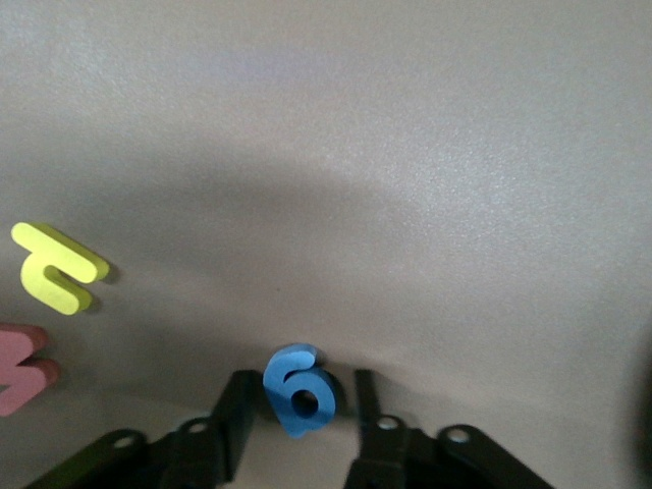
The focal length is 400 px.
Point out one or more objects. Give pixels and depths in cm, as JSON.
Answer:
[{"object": "blue letter", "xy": [297, 390], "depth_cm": 15.3}]

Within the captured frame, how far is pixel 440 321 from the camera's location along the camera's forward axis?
15.1 cm

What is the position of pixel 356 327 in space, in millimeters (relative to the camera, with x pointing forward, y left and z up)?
(152, -11, -31)

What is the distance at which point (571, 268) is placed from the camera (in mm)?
148

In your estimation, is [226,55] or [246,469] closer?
[226,55]

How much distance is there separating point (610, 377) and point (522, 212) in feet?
0.248

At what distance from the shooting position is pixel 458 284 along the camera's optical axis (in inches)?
5.88

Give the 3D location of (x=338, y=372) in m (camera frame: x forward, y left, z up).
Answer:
(0.154, -0.004, -0.049)

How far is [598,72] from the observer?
0.139 meters

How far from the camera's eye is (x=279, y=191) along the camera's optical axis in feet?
0.477

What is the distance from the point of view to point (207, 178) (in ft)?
0.476

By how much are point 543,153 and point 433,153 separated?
40 millimetres

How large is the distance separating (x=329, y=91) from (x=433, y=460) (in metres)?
0.122

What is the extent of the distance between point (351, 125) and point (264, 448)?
0.430ft

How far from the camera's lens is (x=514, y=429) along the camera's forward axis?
15.7 centimetres

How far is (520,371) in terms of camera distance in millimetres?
154
